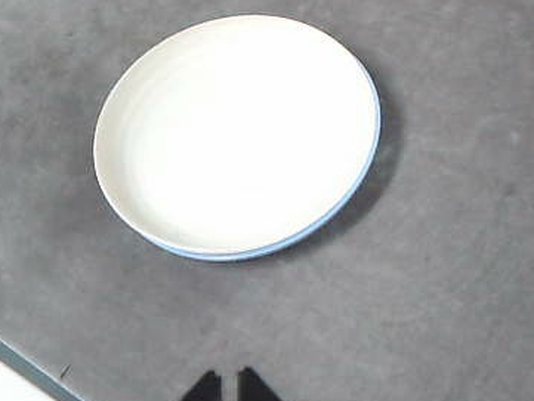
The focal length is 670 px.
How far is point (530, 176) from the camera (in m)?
0.424
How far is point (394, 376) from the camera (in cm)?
39.0
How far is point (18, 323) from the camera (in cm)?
48.0
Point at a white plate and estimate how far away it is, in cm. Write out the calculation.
Pixel: (235, 138)
Opposite edges: (139, 233), (333, 38)
Apparent span = √((333 − 139)² + (233 − 38)²) = 275 px
Real span ≈ 19.8 cm
Depth = focal length × real span ÷ apparent span = 670 × 19.8 ÷ 275 = 48.2 cm
